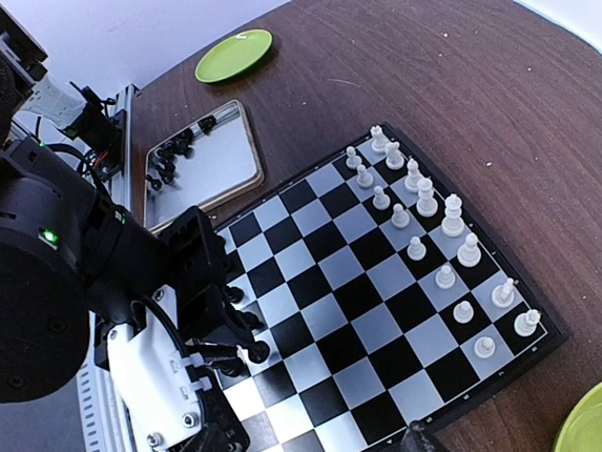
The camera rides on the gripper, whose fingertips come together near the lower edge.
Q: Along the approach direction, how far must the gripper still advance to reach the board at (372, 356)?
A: About 14.7 cm.
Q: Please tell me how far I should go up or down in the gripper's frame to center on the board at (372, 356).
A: Down 9.5 cm.
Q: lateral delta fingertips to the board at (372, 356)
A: Right 4.8 cm.
